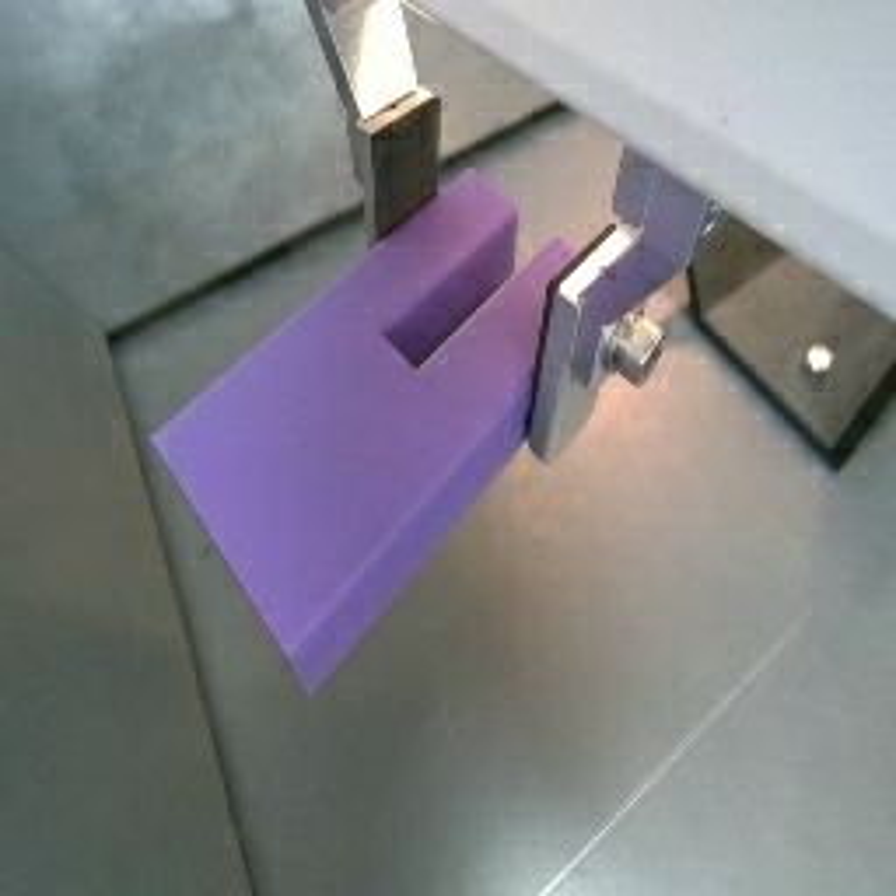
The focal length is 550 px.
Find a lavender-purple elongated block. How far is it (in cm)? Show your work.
Position in the image: (337, 456)
Edge pixels: (233, 566), (557, 242)
Apparent size = sqrt((557 - 233)^2 + (566 - 242)^2) = 458 px
True size ≈ 10.4 cm
Depth = focal length * true size / apparent size = 550 * 10.4 / 458 = 12.5 cm
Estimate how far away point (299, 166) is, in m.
0.290
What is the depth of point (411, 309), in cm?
14.3
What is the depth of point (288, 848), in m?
0.172
